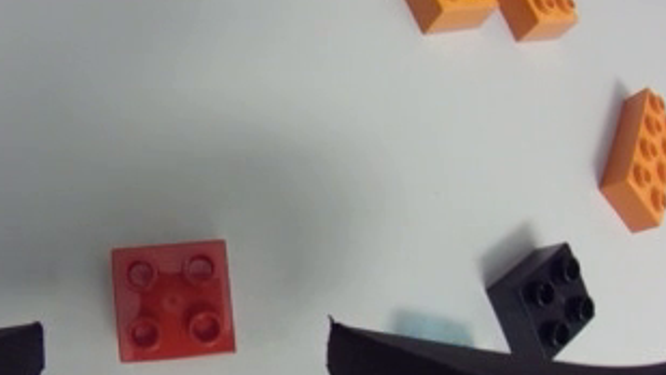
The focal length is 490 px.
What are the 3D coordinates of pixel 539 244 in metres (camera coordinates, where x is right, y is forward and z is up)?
(0.085, 0.185, -0.021)

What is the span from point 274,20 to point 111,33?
6.0 centimetres

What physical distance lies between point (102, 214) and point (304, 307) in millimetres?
70

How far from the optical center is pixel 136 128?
0.489 feet

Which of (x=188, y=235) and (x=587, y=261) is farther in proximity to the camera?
(x=587, y=261)

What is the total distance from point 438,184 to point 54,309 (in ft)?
0.447

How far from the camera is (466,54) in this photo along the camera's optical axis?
0.197 m

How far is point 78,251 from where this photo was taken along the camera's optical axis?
134 mm

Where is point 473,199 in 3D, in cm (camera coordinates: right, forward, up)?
(5.3, 18.0, -0.4)

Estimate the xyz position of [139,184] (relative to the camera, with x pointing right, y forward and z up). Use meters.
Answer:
(-0.060, 0.145, 0.001)

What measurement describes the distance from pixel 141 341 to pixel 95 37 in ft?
0.350

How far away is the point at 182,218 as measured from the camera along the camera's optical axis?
0.146 meters

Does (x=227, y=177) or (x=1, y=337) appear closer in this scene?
(x=1, y=337)

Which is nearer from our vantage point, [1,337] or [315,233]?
[1,337]

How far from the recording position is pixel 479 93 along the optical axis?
19.3 centimetres

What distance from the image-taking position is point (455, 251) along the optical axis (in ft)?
0.565

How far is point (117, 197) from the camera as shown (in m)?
0.142

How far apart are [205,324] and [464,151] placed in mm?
115

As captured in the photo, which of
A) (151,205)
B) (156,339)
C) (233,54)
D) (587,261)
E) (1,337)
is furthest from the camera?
(587,261)

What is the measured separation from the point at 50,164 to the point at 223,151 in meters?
0.057

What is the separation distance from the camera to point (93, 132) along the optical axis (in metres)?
0.144

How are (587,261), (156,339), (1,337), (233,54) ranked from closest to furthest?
(1,337) < (156,339) < (233,54) < (587,261)

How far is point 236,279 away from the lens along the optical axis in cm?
14.7
